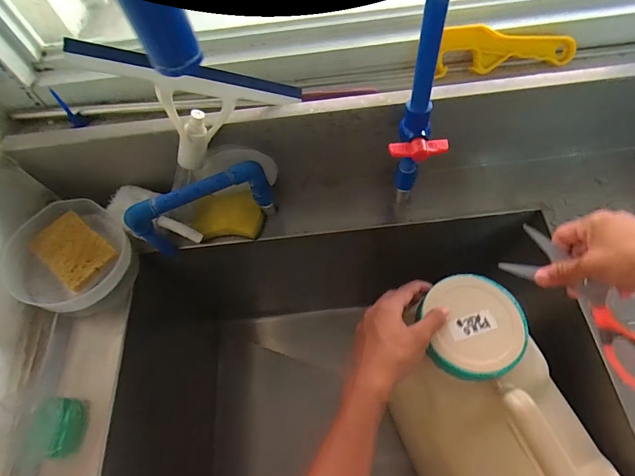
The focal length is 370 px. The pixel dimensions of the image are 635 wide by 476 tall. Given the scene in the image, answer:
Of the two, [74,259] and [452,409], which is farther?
[74,259]

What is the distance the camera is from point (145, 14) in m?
0.13

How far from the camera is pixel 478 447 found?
410mm

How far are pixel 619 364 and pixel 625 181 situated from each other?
32.7 cm

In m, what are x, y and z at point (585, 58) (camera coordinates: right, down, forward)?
(0.368, -0.248, 0.494)

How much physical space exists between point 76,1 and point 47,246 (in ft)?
1.40

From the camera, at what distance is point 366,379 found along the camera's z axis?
0.36m

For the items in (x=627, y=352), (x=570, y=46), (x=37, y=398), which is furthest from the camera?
(x=570, y=46)

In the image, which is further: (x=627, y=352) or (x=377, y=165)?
(x=377, y=165)

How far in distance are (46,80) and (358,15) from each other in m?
0.44

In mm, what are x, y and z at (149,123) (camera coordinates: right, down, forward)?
(-214, -147, 475)

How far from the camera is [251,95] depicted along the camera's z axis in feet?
1.48

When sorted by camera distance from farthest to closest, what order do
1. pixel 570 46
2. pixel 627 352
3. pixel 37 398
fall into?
pixel 570 46, pixel 37 398, pixel 627 352

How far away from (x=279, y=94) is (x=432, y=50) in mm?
201

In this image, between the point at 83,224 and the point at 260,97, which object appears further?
the point at 83,224

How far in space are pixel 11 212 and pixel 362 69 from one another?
0.51 metres

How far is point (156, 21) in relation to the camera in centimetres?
13.2

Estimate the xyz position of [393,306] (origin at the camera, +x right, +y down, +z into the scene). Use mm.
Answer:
(87, 78, 416)

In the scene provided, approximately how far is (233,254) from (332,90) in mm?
597

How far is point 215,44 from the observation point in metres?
0.49

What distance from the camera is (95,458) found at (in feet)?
1.40

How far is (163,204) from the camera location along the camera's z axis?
45.5cm

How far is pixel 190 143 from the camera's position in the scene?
43.8 cm
